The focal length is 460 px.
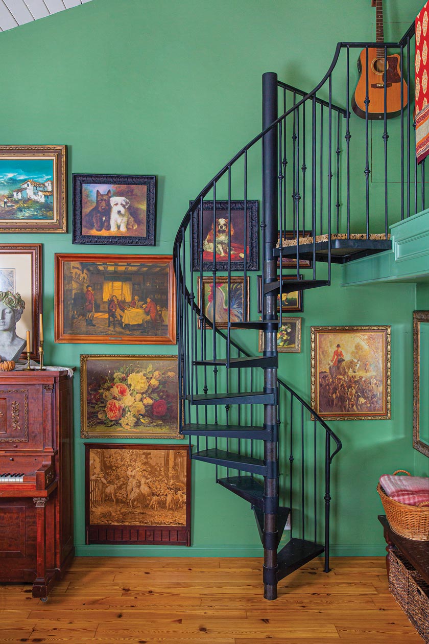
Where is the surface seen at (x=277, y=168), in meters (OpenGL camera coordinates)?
(0.40, 0.98, -2.92)

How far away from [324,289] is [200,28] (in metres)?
2.05

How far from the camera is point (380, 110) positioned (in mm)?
3211

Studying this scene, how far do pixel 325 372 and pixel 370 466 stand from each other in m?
0.76

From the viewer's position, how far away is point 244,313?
327 cm

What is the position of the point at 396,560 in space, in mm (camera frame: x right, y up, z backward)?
(1103, -1443, -2768)

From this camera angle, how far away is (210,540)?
3.28m

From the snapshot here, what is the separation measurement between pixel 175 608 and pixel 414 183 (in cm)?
298

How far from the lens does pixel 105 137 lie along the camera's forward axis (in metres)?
3.26

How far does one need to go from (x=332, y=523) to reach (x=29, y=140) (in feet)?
11.5

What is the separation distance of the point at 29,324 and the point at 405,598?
297cm

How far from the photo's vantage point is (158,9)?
10.6 feet

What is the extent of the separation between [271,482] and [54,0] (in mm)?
3493

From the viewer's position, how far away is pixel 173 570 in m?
3.08

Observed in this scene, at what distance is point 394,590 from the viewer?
281 cm

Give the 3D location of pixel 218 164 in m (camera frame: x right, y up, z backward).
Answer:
(0.03, 1.13, -3.28)

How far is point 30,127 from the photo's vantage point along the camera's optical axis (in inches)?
128

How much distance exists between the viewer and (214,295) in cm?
259
